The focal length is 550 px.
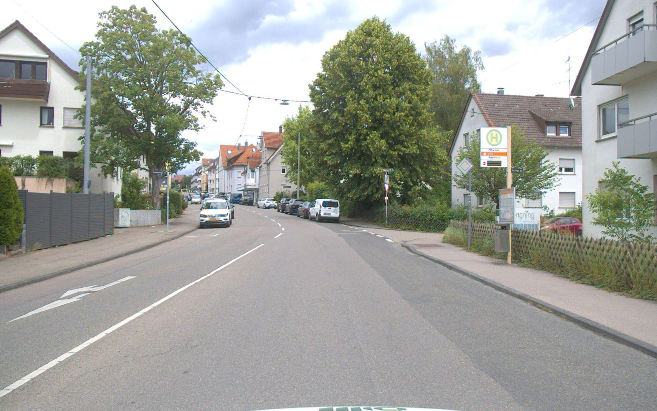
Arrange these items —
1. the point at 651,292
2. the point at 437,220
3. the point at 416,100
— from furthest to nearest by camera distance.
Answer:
the point at 416,100 > the point at 437,220 > the point at 651,292

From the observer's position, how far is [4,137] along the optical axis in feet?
115

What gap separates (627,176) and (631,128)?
1.58 m

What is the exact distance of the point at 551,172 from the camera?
47754 millimetres

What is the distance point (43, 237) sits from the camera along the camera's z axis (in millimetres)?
18739

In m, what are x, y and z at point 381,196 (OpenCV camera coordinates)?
(3.63, -0.43, 42.50)

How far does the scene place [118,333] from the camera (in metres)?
6.71

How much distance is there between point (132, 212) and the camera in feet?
109

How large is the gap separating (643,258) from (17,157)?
36310 mm

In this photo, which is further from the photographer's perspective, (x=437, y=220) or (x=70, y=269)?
(x=437, y=220)

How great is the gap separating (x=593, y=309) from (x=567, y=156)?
4377 centimetres

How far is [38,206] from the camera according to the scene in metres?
18.3

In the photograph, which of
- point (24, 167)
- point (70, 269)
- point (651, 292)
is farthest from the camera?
point (24, 167)

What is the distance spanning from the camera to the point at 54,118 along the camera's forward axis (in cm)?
3568

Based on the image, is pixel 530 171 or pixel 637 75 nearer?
pixel 637 75

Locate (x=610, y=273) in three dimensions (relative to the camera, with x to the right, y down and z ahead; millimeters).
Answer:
(5152, 1266, 10279)

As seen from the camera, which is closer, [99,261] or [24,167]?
[99,261]

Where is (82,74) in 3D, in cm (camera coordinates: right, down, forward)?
(-1514, -735, 3328)

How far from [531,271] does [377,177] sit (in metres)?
30.4

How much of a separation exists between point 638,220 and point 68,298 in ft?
51.0

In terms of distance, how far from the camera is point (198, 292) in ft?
32.4

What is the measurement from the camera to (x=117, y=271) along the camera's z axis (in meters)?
14.2

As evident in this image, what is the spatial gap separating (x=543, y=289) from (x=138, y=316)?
688 cm
